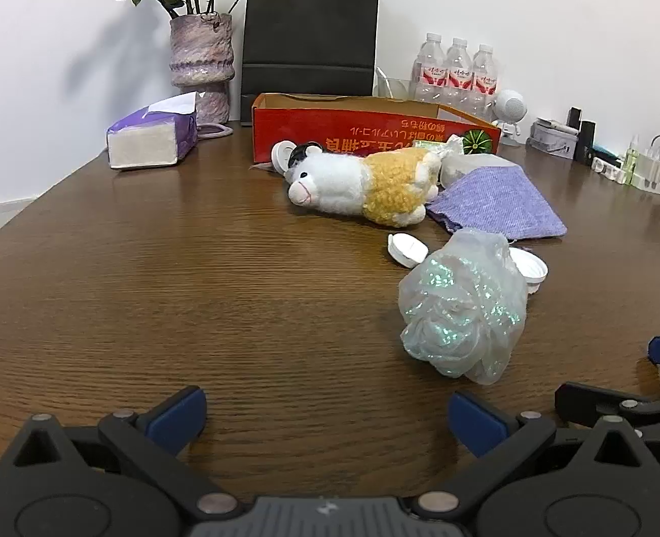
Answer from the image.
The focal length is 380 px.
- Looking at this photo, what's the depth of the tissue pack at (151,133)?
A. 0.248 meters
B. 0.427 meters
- B
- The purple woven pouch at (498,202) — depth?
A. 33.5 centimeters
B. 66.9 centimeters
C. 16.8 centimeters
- A
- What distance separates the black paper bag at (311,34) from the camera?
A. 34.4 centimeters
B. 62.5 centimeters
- B
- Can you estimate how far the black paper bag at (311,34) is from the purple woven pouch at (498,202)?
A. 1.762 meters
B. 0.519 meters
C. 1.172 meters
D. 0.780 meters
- B
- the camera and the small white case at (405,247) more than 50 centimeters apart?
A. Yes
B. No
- B
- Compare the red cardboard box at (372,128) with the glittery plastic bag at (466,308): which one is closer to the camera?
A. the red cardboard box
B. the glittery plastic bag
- B
